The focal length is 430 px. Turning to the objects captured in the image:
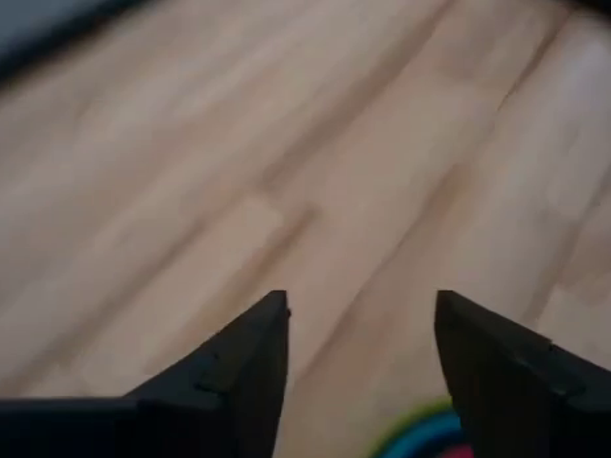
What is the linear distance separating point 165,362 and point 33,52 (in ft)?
1.077

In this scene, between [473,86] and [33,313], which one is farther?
[473,86]

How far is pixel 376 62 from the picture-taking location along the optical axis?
0.479 m

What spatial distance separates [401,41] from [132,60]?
298 millimetres

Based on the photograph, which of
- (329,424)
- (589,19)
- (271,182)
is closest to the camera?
(329,424)

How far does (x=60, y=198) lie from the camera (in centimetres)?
36.0

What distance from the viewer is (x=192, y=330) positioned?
0.326 metres

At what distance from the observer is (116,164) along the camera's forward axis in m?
0.381

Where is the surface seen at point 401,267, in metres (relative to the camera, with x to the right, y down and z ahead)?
(0.085, 0.034, 0.371)

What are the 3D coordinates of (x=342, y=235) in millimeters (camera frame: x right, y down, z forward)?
(33, 6, 377)

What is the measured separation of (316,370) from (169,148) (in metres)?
0.234

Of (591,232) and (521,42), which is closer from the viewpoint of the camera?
(591,232)

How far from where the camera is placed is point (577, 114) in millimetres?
488

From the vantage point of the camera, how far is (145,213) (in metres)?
0.364

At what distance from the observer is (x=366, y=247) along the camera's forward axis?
37.5cm

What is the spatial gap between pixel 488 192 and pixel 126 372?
1.180 feet

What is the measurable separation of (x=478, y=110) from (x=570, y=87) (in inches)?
5.74

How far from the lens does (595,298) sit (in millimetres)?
382

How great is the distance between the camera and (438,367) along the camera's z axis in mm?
335

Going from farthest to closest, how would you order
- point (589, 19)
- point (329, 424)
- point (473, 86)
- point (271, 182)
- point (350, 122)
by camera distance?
point (589, 19) > point (473, 86) > point (350, 122) > point (271, 182) > point (329, 424)

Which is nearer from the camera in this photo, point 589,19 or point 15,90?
point 15,90

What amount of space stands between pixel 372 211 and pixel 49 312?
0.270 metres

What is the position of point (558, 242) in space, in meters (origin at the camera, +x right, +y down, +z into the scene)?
(0.250, 0.013, 0.405)
